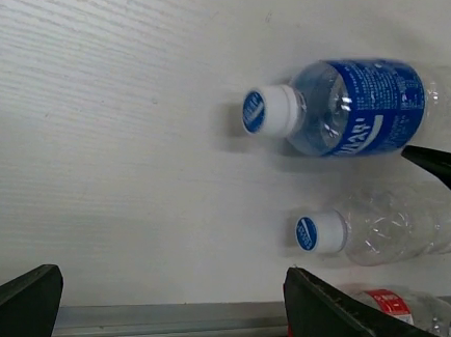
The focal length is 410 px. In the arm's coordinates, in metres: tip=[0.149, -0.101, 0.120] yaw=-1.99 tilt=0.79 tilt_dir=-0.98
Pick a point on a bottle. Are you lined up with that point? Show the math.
Bottle: pixel (370, 106)
Where the gripper would land if lowered vertically: (90, 217)
Error right in the image ≈ 0.155 m
Error up in the image ≈ 0.065 m
Image right, in the arm's axes = (cos(yaw), sin(yaw)) = (cos(-1.99), sin(-1.99)) = (-0.407, -0.913)
Image up, in the arm's axes = (-sin(yaw), cos(yaw)) = (0.913, -0.407)
Move = error right * image right + error up * image up = 0.155 * (-0.407, -0.913) + 0.065 * (0.913, -0.407) = (-0.004, -0.168) m
Target = tip + move = (0.149, -0.101) + (-0.004, -0.168) = (0.145, -0.269) m
Distance to move = sqrt((-0.004)^2 + (-0.168)^2) = 0.168 m
Lined up (within 0.02 m)? 0.168 >= 0.02, so no
